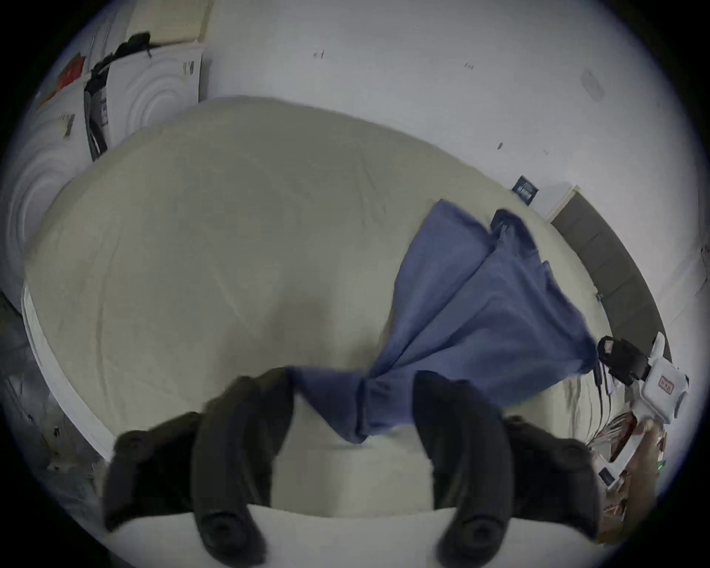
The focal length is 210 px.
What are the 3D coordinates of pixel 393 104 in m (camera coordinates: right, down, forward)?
(0.158, -0.745, 0.650)

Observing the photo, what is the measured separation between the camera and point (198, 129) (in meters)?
0.289

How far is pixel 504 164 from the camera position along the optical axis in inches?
29.33

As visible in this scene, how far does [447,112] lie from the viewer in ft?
2.064

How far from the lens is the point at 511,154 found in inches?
27.28

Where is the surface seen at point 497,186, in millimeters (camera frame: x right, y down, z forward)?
(484, -336, 556)

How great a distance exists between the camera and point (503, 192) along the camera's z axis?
0.545m

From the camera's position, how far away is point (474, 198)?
41.0 cm

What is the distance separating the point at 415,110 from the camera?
2.142ft

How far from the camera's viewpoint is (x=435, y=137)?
0.736 metres

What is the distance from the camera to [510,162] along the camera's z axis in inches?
28.71
